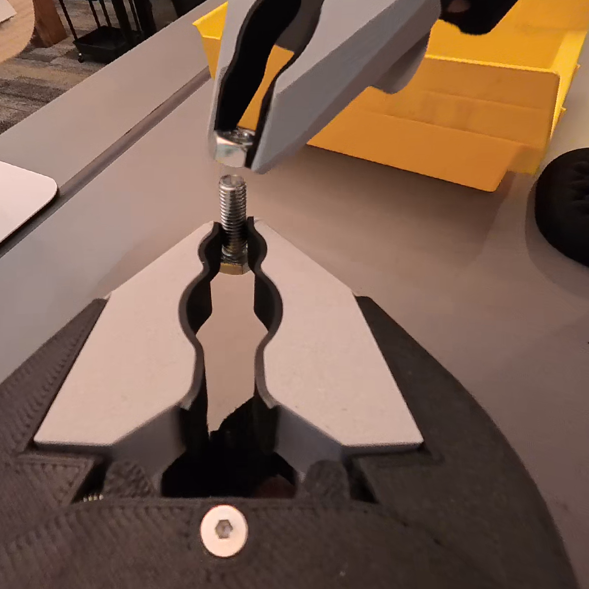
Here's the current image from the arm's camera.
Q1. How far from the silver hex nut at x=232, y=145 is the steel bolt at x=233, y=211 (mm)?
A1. 22 millimeters

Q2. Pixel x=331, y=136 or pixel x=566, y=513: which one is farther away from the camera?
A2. pixel x=331, y=136

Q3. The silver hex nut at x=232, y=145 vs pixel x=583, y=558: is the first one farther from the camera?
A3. no

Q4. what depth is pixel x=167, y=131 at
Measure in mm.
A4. 398 millimeters

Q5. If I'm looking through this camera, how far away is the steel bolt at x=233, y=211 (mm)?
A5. 130 millimeters

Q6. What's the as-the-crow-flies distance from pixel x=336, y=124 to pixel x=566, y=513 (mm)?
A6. 293 millimeters

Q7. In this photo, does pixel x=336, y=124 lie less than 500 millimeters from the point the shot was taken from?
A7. yes

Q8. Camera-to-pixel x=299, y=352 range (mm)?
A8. 83 millimeters

